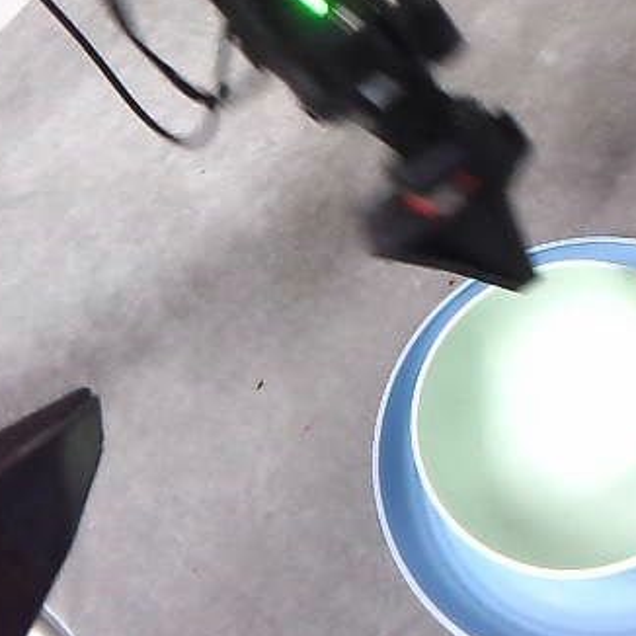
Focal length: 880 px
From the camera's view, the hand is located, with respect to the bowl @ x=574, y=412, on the left.
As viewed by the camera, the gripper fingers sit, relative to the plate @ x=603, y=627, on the left.
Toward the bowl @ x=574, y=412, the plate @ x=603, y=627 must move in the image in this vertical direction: up.
